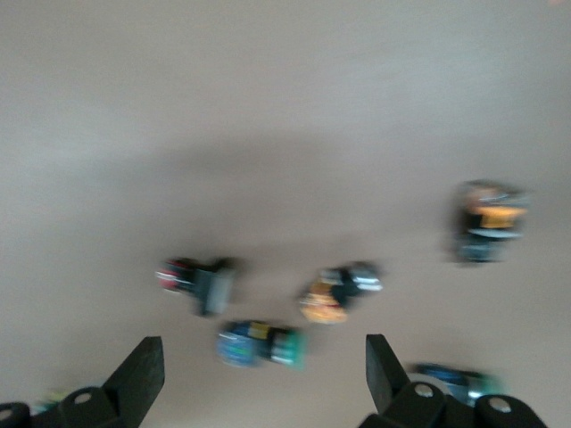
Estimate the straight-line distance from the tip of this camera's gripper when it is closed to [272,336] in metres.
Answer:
0.191

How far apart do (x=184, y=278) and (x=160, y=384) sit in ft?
0.630

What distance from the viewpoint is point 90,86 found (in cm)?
31.0

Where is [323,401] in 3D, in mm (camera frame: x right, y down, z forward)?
(40, 207, 380)

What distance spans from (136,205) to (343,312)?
0.231 metres

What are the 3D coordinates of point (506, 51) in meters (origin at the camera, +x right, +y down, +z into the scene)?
(0.180, -0.136, 0.282)

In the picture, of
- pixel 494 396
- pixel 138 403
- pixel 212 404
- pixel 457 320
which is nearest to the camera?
pixel 494 396

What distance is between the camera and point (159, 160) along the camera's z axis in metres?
0.323

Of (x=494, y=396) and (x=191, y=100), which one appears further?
(x=191, y=100)

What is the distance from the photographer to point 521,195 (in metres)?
0.310

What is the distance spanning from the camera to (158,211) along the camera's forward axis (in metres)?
0.336

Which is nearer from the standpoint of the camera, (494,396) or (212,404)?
(494,396)

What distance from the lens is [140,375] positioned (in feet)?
0.412

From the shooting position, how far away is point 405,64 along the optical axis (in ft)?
0.950

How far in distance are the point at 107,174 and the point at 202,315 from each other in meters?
0.163

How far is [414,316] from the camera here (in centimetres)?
34.7

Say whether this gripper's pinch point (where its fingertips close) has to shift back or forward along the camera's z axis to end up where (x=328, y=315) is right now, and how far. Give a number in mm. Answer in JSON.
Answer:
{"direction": "forward", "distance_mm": 160}

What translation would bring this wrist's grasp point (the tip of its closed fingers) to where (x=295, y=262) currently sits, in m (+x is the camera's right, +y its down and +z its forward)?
(0.019, -0.013, 0.177)

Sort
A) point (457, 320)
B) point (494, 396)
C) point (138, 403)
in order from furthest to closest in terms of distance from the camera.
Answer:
point (457, 320) > point (138, 403) > point (494, 396)

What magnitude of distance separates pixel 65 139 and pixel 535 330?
49.7 cm

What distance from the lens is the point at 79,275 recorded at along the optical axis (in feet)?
1.180

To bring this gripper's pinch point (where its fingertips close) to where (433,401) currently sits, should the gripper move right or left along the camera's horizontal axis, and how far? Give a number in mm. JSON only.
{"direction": "right", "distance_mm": 53}

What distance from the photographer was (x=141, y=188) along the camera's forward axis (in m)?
0.332

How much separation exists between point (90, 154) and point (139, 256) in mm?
109

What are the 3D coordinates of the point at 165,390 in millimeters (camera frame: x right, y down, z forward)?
(-139, 199, 390)

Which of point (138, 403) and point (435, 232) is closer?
point (138, 403)

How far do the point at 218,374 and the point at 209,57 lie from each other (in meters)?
0.323
